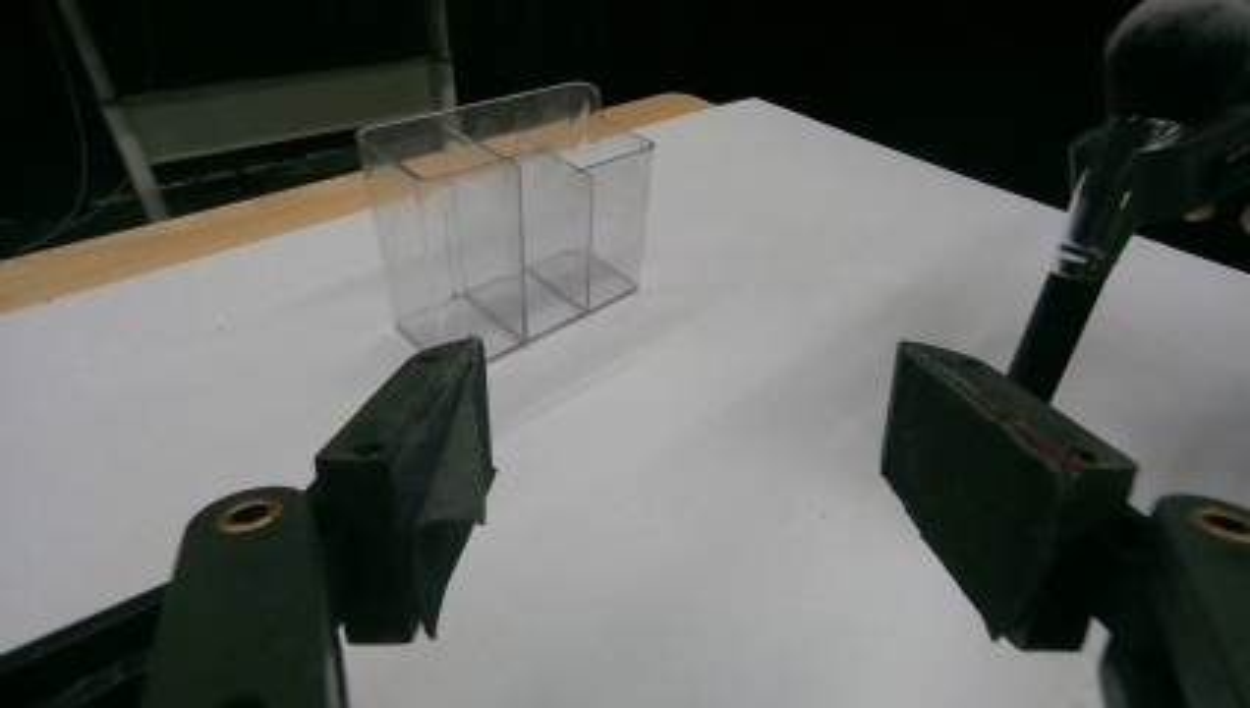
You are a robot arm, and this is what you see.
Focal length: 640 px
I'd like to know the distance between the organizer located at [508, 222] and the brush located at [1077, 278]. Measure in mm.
211 mm
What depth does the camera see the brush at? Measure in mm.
206 mm
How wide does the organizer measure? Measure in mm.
134 mm
